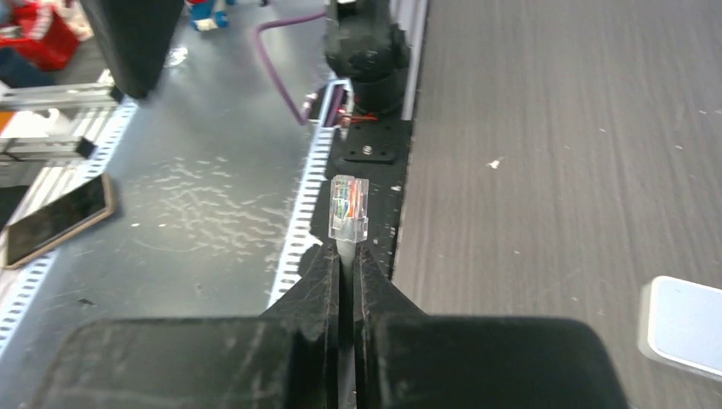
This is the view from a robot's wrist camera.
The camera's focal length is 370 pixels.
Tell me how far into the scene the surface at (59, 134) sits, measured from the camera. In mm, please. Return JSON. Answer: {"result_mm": 624}
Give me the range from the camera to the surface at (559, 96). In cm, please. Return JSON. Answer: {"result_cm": 45.0}
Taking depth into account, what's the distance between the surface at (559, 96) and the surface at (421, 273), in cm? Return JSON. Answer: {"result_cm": 28.2}
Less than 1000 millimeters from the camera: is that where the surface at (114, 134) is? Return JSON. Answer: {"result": true}
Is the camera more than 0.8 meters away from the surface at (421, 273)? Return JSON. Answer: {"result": false}
